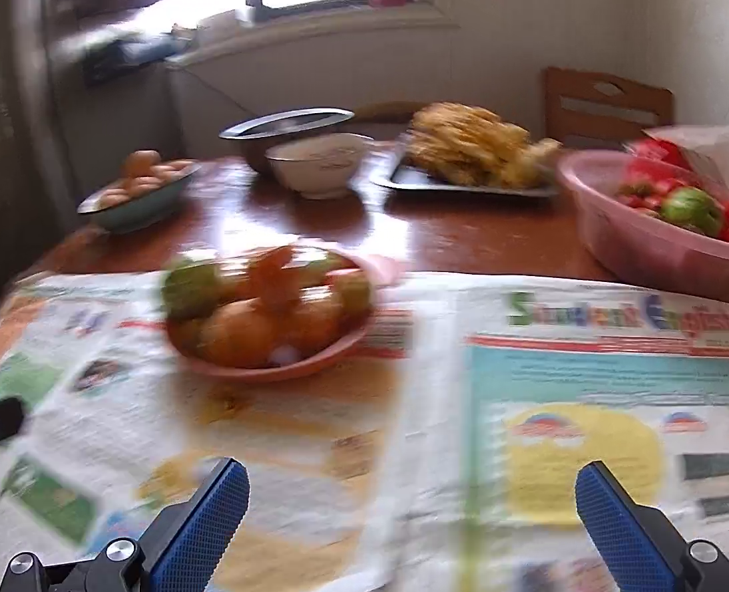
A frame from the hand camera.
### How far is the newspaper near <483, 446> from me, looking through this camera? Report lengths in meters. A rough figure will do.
About 0.18 m from the camera.

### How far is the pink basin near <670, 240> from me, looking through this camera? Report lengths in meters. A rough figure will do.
About 0.21 m from the camera.

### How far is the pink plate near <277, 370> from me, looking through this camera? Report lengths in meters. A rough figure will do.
About 0.20 m from the camera.

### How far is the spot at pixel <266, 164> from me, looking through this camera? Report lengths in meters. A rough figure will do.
About 0.55 m from the camera.

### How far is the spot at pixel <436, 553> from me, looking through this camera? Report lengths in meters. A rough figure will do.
About 0.14 m from the camera.

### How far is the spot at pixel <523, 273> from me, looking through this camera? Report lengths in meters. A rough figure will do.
About 0.30 m from the camera.

